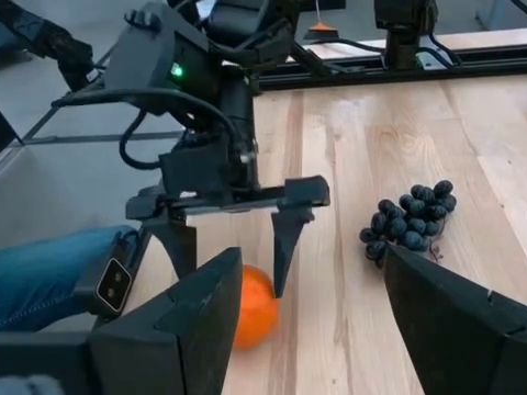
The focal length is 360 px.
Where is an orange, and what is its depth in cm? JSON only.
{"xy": [258, 319], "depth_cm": 29.9}
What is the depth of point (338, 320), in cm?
33.5
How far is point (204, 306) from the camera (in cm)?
6.9
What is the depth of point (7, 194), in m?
1.854
